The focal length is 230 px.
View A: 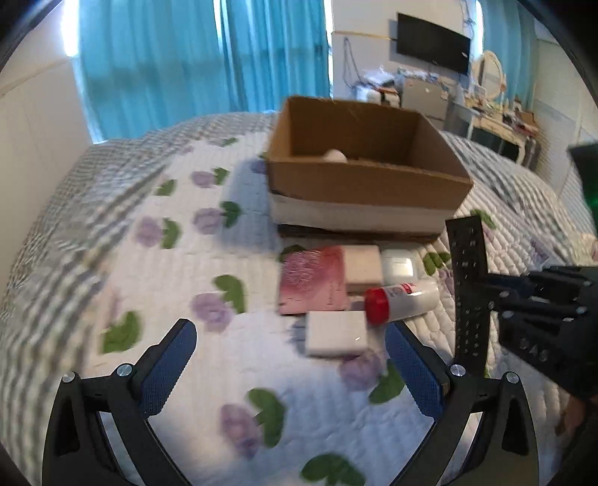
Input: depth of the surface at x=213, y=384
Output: 0.162 meters
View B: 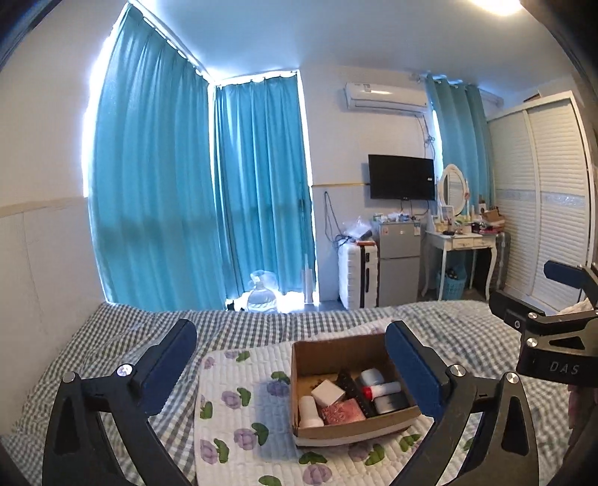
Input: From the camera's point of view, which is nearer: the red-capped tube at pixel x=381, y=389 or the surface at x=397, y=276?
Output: The red-capped tube at pixel x=381, y=389
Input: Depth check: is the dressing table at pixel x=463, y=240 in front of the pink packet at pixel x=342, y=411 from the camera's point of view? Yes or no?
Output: No
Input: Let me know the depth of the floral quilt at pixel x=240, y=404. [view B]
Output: 0.375 meters
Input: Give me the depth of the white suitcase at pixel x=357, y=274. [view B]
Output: 1.848 meters
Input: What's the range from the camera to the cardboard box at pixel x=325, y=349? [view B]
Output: 0.426 meters
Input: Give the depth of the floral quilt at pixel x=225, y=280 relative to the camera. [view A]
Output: 0.234 meters
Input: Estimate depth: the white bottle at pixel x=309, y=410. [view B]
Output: 0.343 meters
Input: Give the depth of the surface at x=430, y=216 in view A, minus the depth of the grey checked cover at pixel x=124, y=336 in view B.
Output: -0.337 meters
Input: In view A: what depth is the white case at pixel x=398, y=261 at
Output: 0.237 meters
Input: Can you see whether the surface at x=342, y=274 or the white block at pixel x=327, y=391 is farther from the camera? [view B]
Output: The surface at x=342, y=274
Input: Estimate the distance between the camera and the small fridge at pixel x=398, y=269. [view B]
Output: 1.846 meters
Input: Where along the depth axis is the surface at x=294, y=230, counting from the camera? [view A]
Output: 0.261 meters
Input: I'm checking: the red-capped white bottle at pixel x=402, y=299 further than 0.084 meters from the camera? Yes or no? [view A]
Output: Yes
